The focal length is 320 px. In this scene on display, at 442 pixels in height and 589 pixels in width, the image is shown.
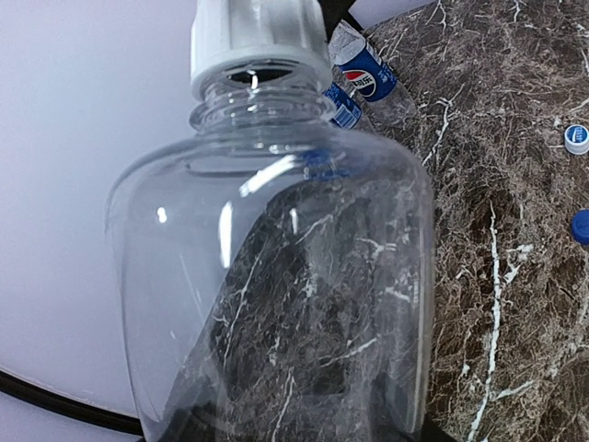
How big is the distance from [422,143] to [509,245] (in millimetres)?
204

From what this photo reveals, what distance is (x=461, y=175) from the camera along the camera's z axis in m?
0.335

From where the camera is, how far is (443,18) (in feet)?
1.687

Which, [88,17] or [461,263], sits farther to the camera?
[88,17]

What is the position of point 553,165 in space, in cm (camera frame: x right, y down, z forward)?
(27.9, -5.7, 24.5)

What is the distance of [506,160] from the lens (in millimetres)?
294

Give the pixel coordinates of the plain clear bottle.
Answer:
(276, 276)

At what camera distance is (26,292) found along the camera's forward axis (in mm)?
424

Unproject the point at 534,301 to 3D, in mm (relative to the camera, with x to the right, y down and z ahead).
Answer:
(216, 71, 211)

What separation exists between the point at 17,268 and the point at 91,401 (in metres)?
0.307

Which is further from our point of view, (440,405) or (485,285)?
(485,285)

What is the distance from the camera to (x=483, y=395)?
0.204 metres

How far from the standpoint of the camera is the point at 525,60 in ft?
1.051

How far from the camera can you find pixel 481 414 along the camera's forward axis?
19.5 cm

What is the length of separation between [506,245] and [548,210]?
0.186ft

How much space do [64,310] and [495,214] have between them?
26.60 inches

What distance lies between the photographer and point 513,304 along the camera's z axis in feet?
0.737

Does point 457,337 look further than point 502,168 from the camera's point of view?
No
